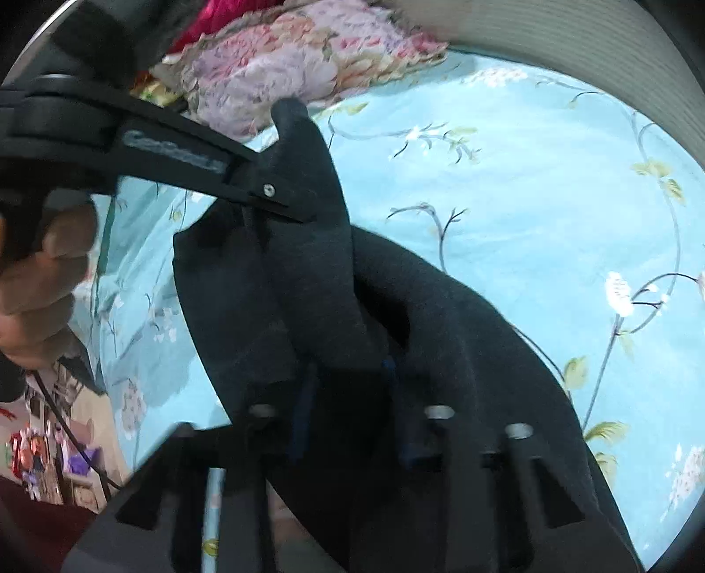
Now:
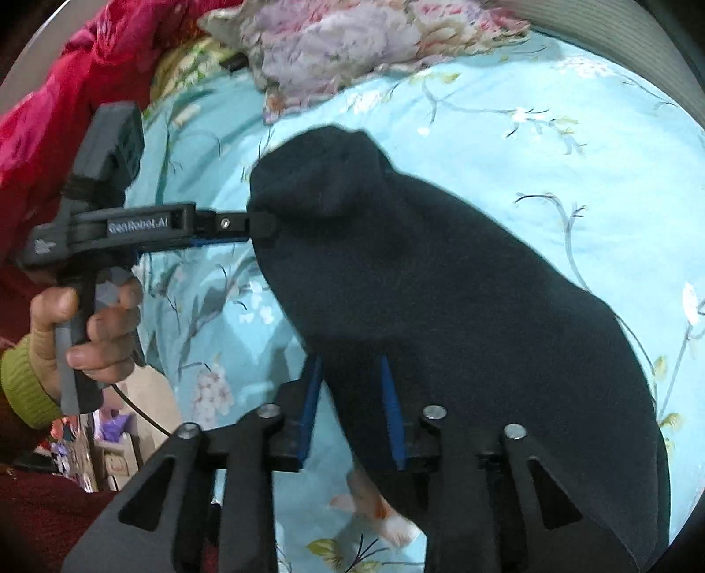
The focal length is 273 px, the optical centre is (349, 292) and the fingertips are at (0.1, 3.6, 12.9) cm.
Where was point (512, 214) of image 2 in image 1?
[381, 230]
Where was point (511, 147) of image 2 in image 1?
[396, 165]
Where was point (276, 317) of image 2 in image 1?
[180, 336]
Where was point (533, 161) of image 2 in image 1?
[417, 175]
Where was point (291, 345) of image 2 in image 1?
[193, 360]
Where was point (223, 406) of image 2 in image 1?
[139, 414]
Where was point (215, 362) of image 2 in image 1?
[135, 376]
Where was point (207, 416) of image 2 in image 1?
[129, 423]
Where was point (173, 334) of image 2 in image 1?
[111, 355]
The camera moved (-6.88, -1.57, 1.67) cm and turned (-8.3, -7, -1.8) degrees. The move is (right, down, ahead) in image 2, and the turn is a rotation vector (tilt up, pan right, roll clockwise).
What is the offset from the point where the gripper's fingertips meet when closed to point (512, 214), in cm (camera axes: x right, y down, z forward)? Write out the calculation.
Match in image 1: (381, 230)
Lens distortion: too large to triangulate
Depth by eye ≈ 16.4 cm
Right of the camera ≈ 11.6 cm
Down from the camera ≈ -5.6 cm
Offset = (right, down, depth) - fingertips = (11.6, -5.6, 16.4) - (0.1, 3.6, 12.9) = (11.5, -9.2, 3.5) cm
Between the fingers? no
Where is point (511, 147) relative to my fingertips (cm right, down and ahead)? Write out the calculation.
Match in image 1: (396, 165)
Lens distortion: too large to triangulate
Depth by eye ≈ 17.8 cm
Right of the camera ≈ 13.8 cm
Down from the camera ≈ -12.4 cm
Offset = (right, down, depth) - fingertips = (13.8, -12.4, 17.8) - (0.1, 3.6, 12.9) = (13.7, -16.0, 4.9) cm
Between the fingers? no
